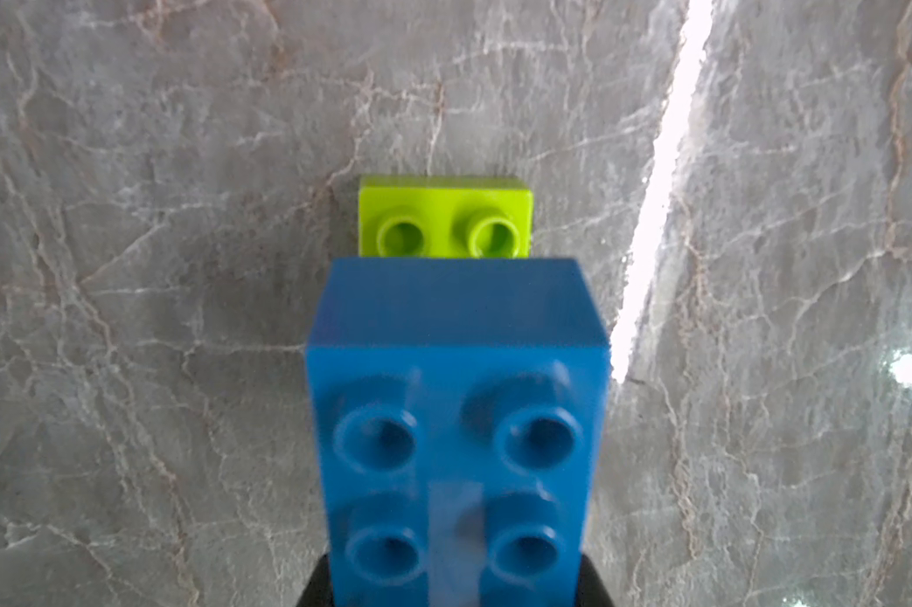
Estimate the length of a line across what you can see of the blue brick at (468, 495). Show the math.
Actual size ≈ 3.1 cm
Edge pixels: (323, 495), (588, 495)
Apparent size = 588 − 323 = 265 px
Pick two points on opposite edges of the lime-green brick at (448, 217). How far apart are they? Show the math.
Actual size ≈ 3.1 cm
Edge pixels: (359, 216), (531, 218)
Apparent size = √((531 − 359)² + (218 − 216)²) = 172 px
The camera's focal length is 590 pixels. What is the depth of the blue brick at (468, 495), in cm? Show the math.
Depth = focal length × actual size / apparent size = 590 × 3.1 / 265 = 6.9 cm
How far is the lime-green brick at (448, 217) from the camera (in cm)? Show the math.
Depth = focal length × actual size / apparent size = 590 × 3.1 / 172 = 10.6 cm
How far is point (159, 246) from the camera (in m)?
0.104
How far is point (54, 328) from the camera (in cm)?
10.6
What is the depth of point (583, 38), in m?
0.103
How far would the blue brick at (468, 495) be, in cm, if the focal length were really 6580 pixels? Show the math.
Depth = focal length × actual size / apparent size = 6580 × 3.1 / 265 = 77.0 cm
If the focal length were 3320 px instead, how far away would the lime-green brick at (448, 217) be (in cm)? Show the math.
Depth = focal length × actual size / apparent size = 3320 × 3.1 / 172 = 59.8 cm
